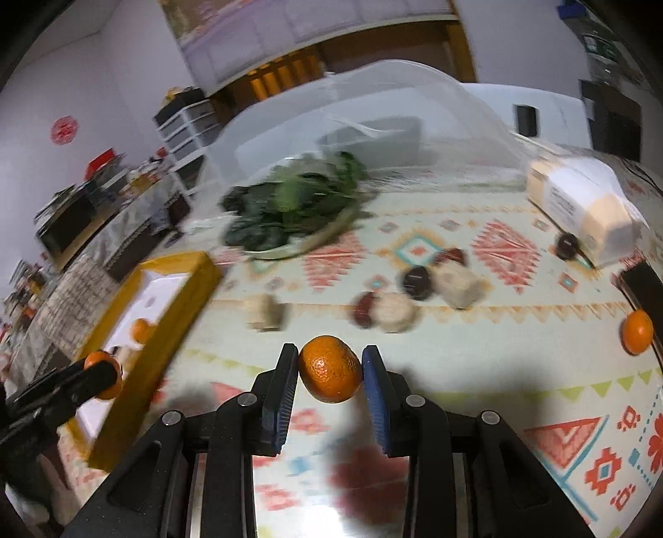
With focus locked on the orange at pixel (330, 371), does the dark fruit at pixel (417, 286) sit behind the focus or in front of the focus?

behind the focus

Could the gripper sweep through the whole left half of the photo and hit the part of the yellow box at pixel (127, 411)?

yes

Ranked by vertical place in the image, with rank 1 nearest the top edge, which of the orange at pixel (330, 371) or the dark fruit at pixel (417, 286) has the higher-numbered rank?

the orange

